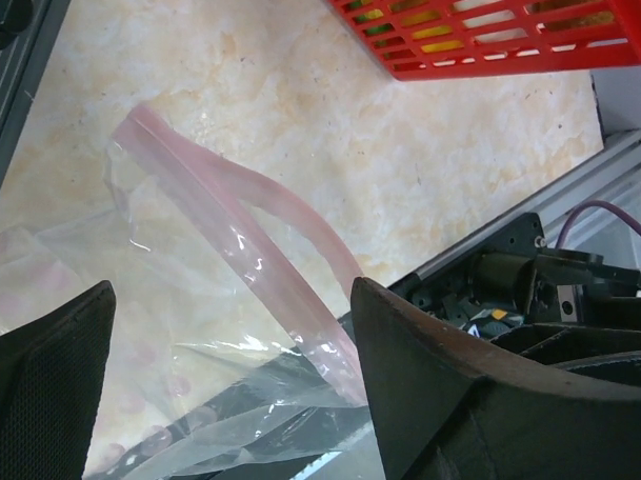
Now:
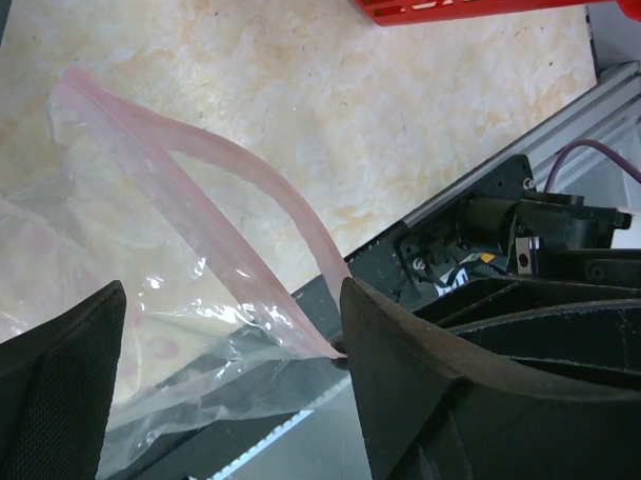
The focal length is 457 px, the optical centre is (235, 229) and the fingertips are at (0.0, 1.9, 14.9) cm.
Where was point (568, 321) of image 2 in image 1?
[639, 368]
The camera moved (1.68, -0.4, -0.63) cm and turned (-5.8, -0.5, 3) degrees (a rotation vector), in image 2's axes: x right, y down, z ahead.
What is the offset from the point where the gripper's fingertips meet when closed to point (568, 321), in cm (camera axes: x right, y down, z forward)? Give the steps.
Match in image 1: (639, 368)
Lens distortion: small
With the camera's turn undone = (639, 368) rotated by (5.8, 0.5, -3) degrees = (642, 299)
Parallax in x = 642 − 568 = 74 px
Pixels from centre = 642 − 235 = 407 px
Depth = (focal length × move right − pixels from centre × move ahead) / parallax = (457 × 1.68 − 407 × (-0.63)) / 74 = (767.76 − (-256.41)) / 74 = 1024.17 / 74 = 13.8 cm
Right of the camera = (x − centre x) × depth / focal length = (568 − 235) × 13.8 / 457 = 10.1 cm
Down from the camera = (y − centre y) × depth / focal length = (321 − 229) × 13.8 / 457 = 2.8 cm
From the fingertips = (right, down, depth) − fingertips = (10.1, 2.8, 13.8) − (0.0, 1.9, 14.9) = (10.1, 0.9, -1.1) cm
Between the fingers? no
